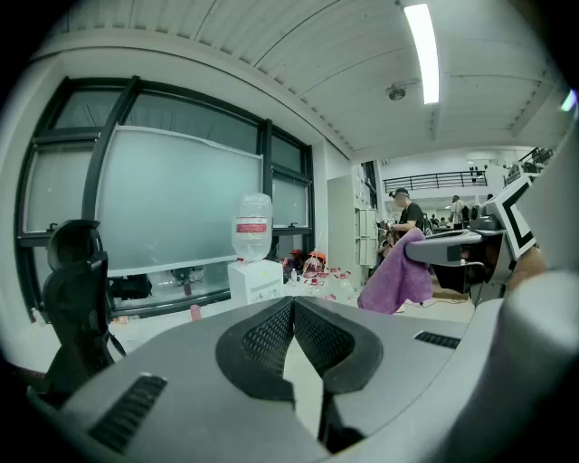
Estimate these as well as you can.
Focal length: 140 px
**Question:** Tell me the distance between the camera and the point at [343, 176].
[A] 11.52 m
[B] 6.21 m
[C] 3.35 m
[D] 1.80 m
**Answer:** [D] 1.80 m

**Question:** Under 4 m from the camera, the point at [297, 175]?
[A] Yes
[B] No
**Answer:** [A] Yes

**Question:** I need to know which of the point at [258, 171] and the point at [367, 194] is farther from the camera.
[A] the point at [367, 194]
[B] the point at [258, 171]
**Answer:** [A] the point at [367, 194]

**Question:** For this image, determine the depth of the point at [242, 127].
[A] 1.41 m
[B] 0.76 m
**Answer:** [A] 1.41 m

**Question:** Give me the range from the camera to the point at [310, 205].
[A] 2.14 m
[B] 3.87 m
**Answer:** [A] 2.14 m

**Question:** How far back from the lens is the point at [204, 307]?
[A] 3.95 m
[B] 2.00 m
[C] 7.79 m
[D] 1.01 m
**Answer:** [D] 1.01 m

